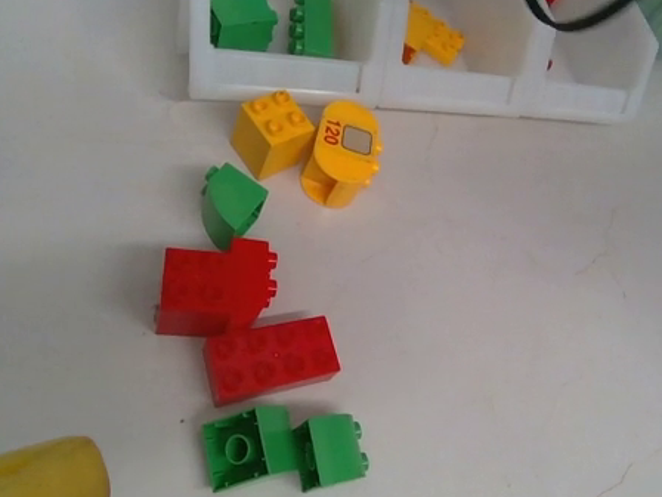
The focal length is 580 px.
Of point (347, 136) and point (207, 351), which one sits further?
point (347, 136)

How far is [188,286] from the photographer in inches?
11.06

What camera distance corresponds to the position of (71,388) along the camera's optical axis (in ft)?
0.920

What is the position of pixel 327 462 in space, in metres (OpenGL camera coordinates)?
(-0.001, -0.100, -0.272)

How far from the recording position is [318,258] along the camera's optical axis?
0.351 meters

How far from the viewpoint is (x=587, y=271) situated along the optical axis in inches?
16.37

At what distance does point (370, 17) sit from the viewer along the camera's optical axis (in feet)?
1.203

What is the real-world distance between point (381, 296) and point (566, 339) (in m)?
0.137

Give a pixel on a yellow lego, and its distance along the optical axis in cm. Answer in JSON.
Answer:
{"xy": [435, 36], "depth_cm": 45.8}

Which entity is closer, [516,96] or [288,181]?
[288,181]

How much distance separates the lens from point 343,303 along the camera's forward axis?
0.342m

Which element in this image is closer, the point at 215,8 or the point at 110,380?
the point at 110,380

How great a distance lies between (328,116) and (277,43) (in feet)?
0.304

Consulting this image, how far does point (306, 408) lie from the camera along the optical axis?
30.9 centimetres

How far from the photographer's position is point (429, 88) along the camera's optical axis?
0.390 metres

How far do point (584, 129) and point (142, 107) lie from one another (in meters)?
0.358

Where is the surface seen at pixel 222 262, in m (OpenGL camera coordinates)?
(-0.053, -0.007, -0.293)

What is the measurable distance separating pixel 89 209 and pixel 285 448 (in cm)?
16.3
